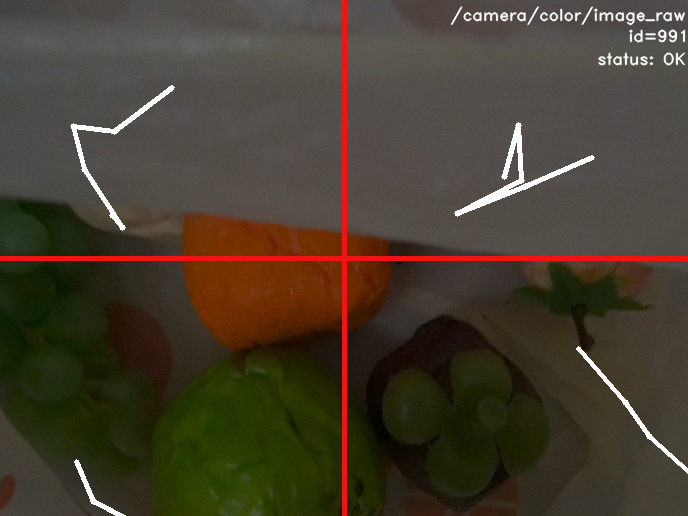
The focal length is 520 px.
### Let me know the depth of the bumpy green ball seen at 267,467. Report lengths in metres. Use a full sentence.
The camera sees the bumpy green ball seen at 267,467 at a depth of 0.135 m.

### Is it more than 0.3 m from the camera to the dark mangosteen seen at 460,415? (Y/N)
N

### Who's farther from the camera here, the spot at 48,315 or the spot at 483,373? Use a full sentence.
Between the spot at 48,315 and the spot at 483,373, the greater distance from the camera belongs to the spot at 48,315.

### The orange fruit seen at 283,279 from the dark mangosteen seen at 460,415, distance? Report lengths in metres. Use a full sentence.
Measured point to point, the orange fruit seen at 283,279 and the dark mangosteen seen at 460,415 are 0.063 m apart.

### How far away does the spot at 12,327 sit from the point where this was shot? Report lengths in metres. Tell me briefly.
The spot at 12,327 sits 0.174 m from the camera.

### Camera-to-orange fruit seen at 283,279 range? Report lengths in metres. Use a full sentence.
The orange fruit seen at 283,279 is at a depth of 0.152 m.

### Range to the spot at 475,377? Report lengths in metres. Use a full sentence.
The distance between the lens and the spot at 475,377 is 0.146 m.

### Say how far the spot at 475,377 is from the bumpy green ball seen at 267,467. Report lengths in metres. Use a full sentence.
The segment joining the spot at 475,377 and the bumpy green ball seen at 267,467 has a length of 0.064 m.

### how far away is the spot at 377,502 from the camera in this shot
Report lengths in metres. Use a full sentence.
The z-distance from the camera to the spot at 377,502 is 0.155 m.

